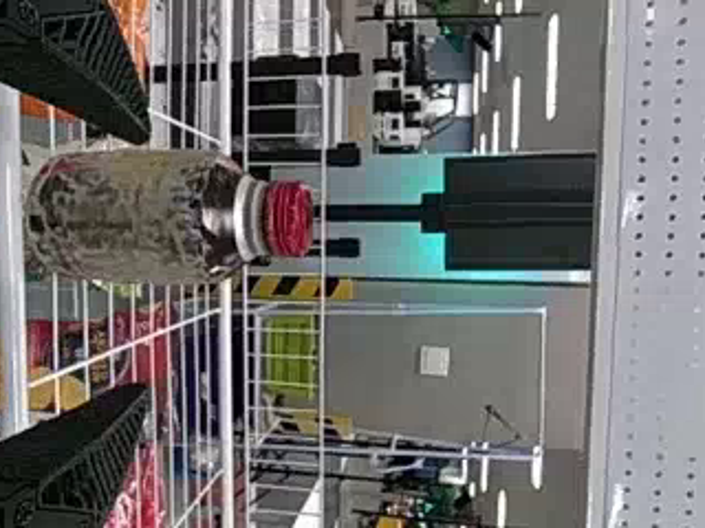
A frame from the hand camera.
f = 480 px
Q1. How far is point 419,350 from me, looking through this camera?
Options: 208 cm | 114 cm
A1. 208 cm

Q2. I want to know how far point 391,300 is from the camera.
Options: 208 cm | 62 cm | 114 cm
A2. 208 cm

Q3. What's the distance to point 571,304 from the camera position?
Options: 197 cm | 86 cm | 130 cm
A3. 197 cm

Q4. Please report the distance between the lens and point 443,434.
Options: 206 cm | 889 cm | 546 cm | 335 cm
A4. 206 cm

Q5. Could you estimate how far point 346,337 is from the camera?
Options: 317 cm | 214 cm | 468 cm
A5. 214 cm

